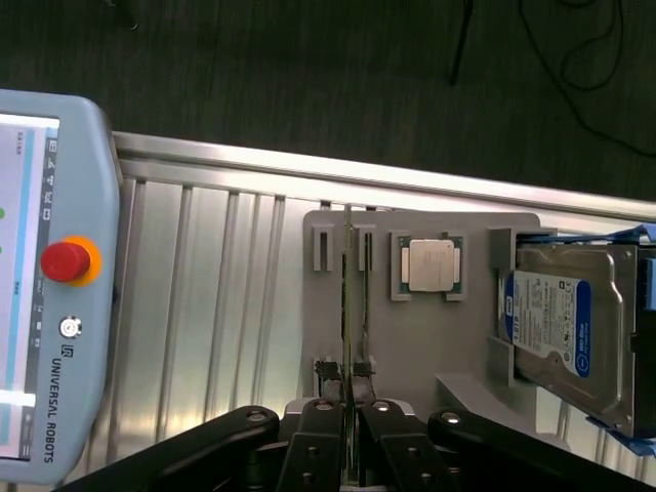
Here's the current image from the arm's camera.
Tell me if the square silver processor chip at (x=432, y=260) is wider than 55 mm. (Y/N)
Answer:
N
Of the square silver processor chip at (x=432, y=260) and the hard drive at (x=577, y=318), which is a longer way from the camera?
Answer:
square silver processor chip
